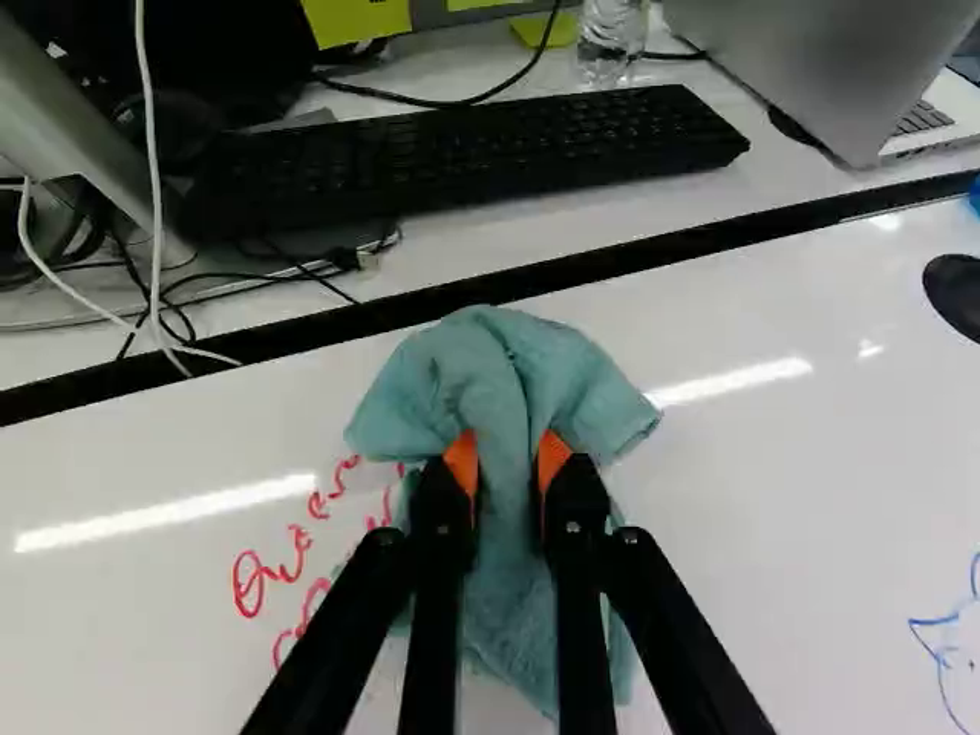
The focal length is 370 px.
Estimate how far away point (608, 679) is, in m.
0.085
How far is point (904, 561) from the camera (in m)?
0.182
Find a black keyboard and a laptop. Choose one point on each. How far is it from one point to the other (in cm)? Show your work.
Black keyboard: pixel (476, 161), depth ~ 28.0 cm
Laptop: pixel (842, 69), depth ~ 27.7 cm
Gap across the image ~ 30.2 cm
Depth gap = 28.0 - 27.7 = 0.3 cm
Distance = sqrt(gap across the image**2 + depth gap**2) = sqrt(30.2**2 + 0.3**2) = 30.2 cm
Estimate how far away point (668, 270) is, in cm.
27.2
